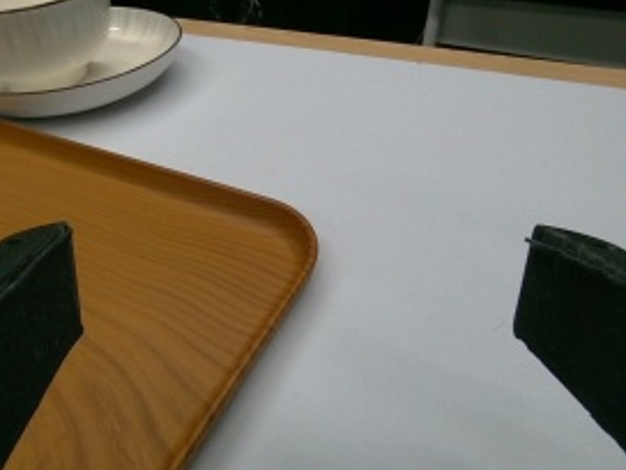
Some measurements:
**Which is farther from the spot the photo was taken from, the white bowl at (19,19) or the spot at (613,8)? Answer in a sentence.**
Comparing how far the white bowl at (19,19) and the spot at (613,8) are from the camera, the farther is the spot at (613,8).

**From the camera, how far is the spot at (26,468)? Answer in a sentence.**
The camera sees the spot at (26,468) at a depth of 0.147 m.

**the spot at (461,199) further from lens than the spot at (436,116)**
no

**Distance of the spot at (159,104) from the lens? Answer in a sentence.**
The z-distance from the camera to the spot at (159,104) is 0.331 m.

